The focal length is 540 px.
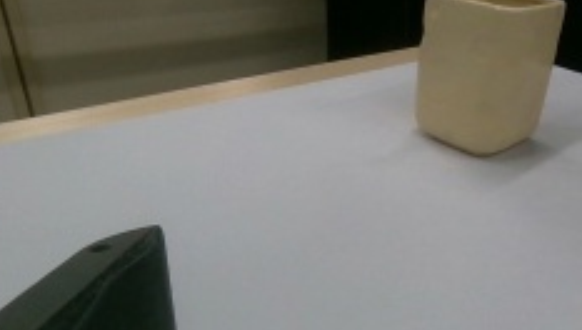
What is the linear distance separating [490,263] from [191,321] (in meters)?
0.155

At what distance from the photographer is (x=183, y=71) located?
1667mm

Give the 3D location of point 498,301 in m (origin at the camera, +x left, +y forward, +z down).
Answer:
(-0.101, 0.248, 0.066)

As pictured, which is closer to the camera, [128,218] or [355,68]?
[128,218]

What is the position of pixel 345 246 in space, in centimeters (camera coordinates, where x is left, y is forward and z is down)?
(-3.0, 29.2, 4.4)

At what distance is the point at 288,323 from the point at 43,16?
1.371 meters

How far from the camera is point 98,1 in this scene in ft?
4.825

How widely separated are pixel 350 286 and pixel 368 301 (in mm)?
14

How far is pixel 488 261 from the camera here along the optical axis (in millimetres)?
277

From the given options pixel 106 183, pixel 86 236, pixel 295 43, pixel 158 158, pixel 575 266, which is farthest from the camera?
pixel 295 43

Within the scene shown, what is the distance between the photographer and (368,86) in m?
0.537

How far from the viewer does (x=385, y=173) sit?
14.54 inches

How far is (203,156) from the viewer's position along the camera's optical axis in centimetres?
39.2

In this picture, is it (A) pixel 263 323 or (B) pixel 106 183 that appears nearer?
(A) pixel 263 323

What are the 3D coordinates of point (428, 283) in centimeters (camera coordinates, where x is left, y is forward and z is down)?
(-6.9, 26.2, 6.0)

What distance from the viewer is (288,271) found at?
27.3cm

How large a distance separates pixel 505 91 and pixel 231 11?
1.419 m

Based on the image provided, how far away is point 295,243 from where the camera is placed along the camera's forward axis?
0.296m

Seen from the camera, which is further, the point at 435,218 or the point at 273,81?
the point at 273,81

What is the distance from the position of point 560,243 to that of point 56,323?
0.955 ft

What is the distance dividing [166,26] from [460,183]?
137.2 cm

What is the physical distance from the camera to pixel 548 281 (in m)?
0.261

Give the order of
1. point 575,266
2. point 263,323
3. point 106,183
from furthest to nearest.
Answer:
point 106,183 → point 575,266 → point 263,323
